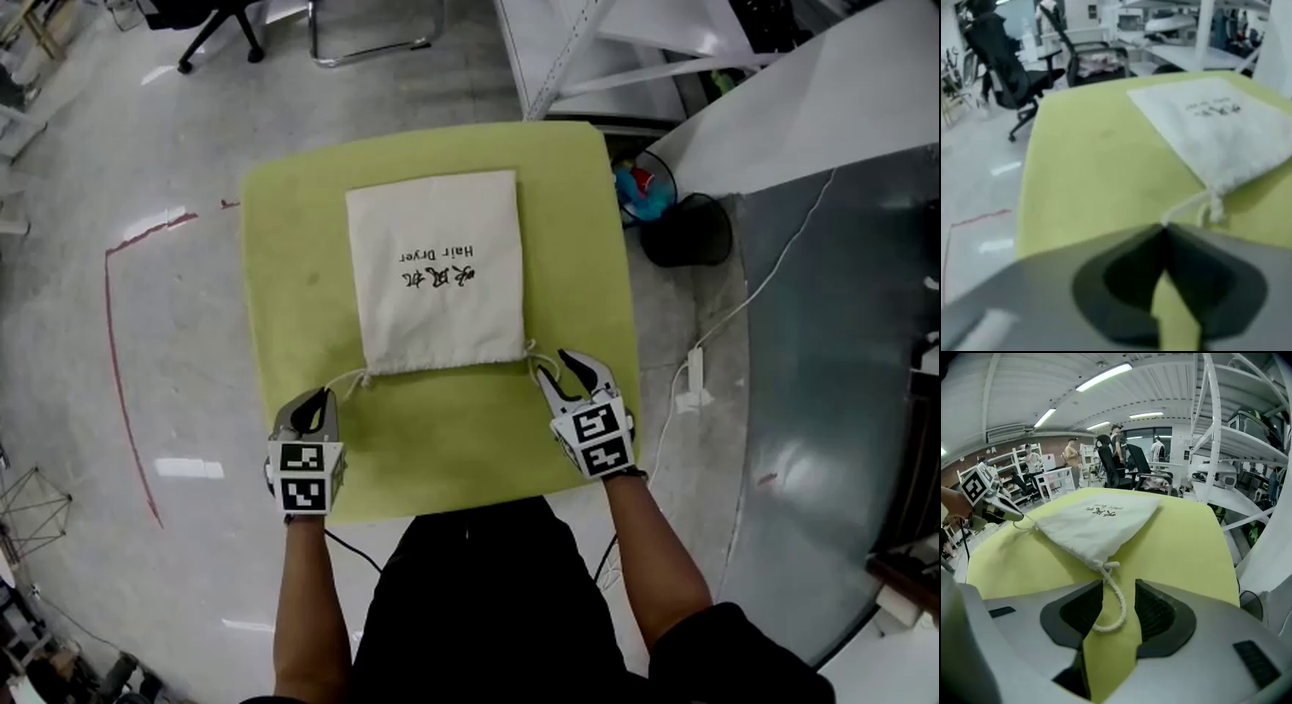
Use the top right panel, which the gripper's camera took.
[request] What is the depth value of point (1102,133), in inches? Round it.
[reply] around 9 inches
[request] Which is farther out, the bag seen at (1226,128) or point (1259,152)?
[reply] the bag seen at (1226,128)
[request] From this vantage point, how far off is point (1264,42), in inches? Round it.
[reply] around 17 inches
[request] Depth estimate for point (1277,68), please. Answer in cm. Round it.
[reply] around 45 centimeters
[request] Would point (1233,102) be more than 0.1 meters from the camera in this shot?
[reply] yep
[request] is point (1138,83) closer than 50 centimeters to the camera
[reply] yep
